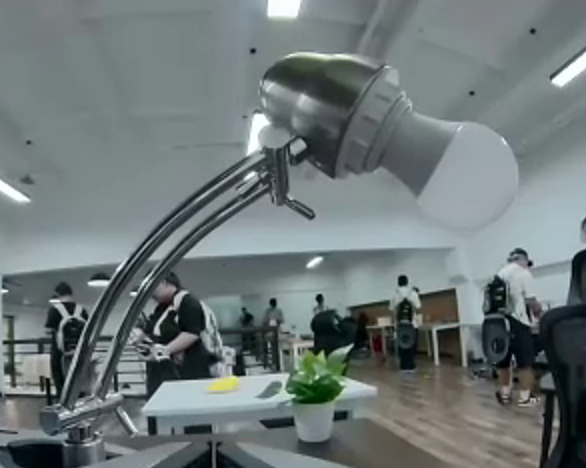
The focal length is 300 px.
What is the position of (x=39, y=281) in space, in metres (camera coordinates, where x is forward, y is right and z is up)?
(4.543, -4.882, -0.750)

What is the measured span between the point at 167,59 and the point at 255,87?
96.8 cm

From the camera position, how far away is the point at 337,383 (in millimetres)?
640

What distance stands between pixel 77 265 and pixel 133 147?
1.950 metres

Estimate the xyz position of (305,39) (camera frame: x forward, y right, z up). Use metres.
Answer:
(2.706, 0.169, 1.813)

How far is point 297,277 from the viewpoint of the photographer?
5.147 m

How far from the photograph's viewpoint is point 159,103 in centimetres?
314.3

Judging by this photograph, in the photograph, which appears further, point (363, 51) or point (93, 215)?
point (93, 215)

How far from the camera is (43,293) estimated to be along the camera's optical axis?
14.862 ft

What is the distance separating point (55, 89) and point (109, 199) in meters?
1.945

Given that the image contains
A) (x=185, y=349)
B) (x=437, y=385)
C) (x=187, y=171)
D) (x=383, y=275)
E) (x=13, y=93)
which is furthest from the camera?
(x=383, y=275)

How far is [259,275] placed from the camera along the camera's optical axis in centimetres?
502.6

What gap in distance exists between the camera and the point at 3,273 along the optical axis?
11.101 ft

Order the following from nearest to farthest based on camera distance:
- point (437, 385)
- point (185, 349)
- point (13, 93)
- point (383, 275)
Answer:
point (185, 349) < point (13, 93) < point (437, 385) < point (383, 275)

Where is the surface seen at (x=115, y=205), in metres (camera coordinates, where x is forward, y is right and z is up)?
(4.106, -2.646, 0.522)

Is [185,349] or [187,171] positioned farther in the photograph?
[187,171]

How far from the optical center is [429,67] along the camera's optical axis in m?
3.061

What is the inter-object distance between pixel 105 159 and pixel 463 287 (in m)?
5.970

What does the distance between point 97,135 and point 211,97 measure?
1.570 metres

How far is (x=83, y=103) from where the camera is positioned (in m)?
2.801

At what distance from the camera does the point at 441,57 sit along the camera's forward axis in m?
2.918

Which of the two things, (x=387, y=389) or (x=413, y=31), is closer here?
(x=413, y=31)

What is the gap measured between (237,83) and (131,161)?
6.669ft
